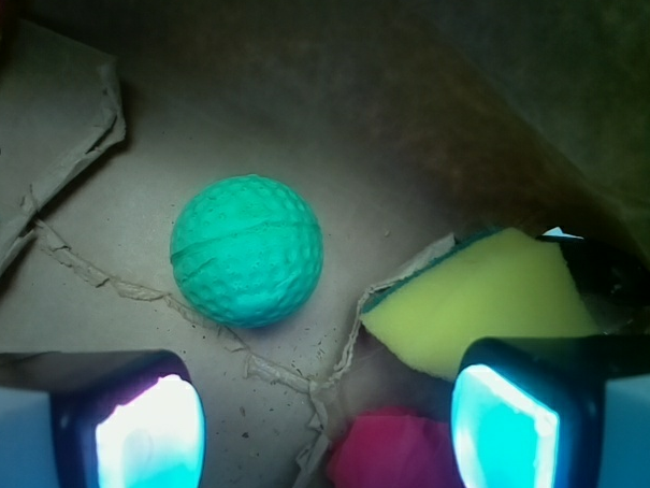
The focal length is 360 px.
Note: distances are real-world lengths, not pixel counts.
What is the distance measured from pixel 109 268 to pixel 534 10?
0.433 feet

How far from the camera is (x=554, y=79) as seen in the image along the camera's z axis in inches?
2.87

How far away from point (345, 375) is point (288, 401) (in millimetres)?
21

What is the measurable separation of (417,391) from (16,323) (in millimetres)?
132

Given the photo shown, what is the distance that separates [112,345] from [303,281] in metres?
0.066

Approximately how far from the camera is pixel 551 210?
0.413 ft

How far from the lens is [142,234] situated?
116 mm

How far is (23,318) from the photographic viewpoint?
9.9 centimetres

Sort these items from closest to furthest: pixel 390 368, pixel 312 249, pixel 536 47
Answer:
pixel 536 47, pixel 312 249, pixel 390 368

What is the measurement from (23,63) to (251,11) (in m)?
0.085

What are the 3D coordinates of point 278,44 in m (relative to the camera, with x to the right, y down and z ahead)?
(-0.016, -0.067, 0.117)

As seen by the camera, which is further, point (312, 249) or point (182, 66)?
point (182, 66)

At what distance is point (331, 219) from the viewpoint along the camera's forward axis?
0.135m

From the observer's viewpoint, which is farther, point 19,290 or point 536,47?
point 19,290

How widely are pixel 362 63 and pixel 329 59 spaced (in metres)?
0.011

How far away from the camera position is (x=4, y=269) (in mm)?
97

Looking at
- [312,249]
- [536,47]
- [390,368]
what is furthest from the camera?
[390,368]

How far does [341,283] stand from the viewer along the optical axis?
13.1 centimetres

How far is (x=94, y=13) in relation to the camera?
0.399ft

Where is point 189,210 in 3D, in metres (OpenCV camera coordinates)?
(-0.035, -0.009, 0.091)

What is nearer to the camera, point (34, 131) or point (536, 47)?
point (536, 47)

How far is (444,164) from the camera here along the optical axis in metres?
0.133

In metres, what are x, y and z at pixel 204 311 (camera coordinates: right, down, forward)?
(-0.031, 0.017, 0.090)
